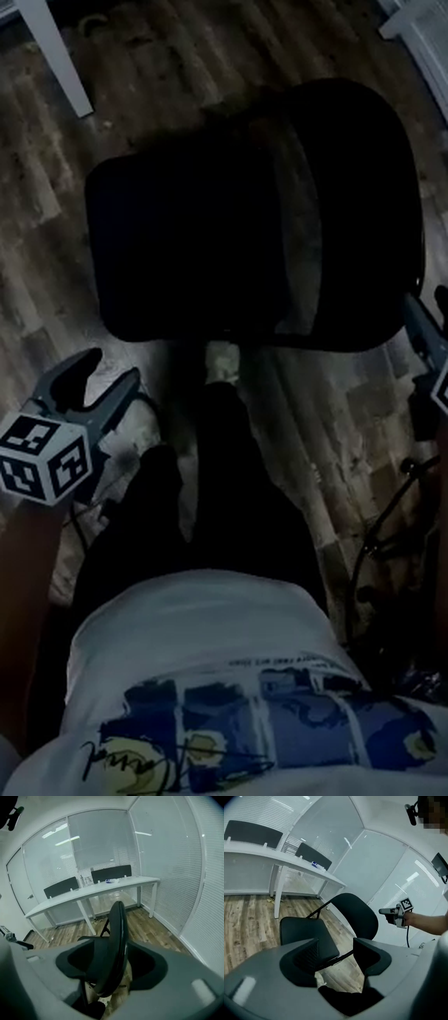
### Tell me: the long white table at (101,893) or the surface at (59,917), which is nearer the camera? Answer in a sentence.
The long white table at (101,893) and the surface at (59,917) differ in depth, and the closer of them is the long white table at (101,893).

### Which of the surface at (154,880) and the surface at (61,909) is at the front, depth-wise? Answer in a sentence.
Between the surface at (154,880) and the surface at (61,909), the lens is nearest to the surface at (154,880).

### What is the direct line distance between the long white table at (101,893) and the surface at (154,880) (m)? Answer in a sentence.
The real-world distance between the long white table at (101,893) and the surface at (154,880) is approximately 0.77 m.

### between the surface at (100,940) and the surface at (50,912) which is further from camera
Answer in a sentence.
Of the two, the surface at (100,940) and the surface at (50,912), the farther is the surface at (50,912).

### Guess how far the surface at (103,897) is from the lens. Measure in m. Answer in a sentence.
From the viewpoint of this photo, the surface at (103,897) is 1.46 m away.

